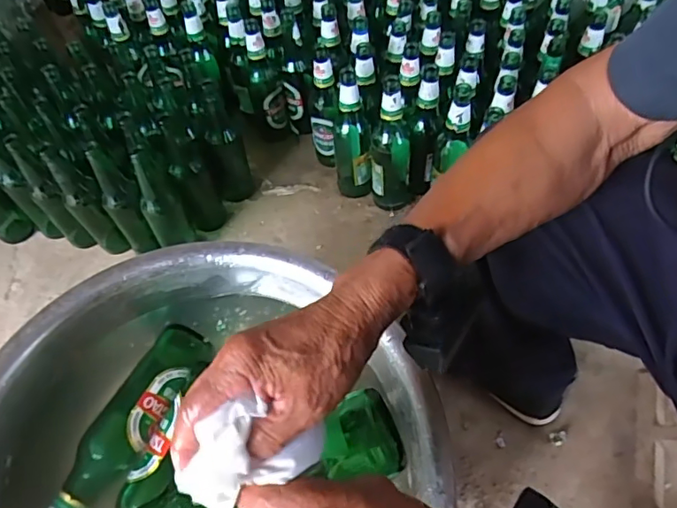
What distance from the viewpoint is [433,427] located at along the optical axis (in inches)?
18.92

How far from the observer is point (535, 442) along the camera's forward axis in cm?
76.8

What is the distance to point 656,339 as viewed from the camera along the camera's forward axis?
42.1 cm

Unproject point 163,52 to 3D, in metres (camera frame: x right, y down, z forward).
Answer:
(-0.374, -0.429, 1.129)

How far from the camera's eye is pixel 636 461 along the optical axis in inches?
28.45

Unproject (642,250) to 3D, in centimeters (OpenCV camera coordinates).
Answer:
(23.8, -0.3, 42.3)

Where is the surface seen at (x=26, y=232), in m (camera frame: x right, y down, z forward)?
(-0.642, -0.045, 1.084)

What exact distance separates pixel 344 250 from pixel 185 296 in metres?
0.43

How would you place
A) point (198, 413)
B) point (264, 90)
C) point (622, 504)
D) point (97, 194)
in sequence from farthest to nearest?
point (264, 90)
point (97, 194)
point (622, 504)
point (198, 413)

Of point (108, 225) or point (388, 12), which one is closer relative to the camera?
point (108, 225)

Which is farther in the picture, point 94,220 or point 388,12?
point 388,12

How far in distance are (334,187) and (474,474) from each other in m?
0.60

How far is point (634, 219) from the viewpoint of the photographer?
16.54 inches

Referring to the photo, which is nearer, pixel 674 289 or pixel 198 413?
pixel 198 413

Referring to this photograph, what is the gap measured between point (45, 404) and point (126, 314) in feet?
0.40

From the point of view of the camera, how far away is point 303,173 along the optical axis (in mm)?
1112

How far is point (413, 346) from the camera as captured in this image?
373mm

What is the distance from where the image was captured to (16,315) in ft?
3.08

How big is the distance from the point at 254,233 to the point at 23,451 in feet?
1.86

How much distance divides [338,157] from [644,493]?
28.22 inches

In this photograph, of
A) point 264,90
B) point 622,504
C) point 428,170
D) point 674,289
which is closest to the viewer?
point 674,289

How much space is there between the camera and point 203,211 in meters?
1.04

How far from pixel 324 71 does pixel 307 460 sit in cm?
76.7
